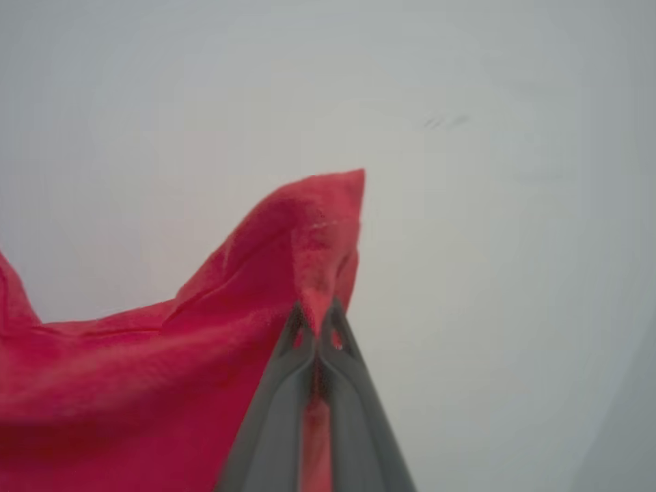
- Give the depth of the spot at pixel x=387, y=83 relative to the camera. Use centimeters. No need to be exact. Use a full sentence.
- The spot at pixel x=387, y=83 has a depth from the camera of 37 centimeters.
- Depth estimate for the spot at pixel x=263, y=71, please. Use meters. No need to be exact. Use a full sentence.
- The spot at pixel x=263, y=71 is at a depth of 0.39 meters.
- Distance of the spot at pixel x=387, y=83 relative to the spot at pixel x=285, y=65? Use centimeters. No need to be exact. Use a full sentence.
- The estimated distance from the spot at pixel x=387, y=83 to the spot at pixel x=285, y=65 is 11 centimeters.
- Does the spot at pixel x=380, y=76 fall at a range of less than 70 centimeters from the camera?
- yes
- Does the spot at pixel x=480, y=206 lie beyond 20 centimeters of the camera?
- yes
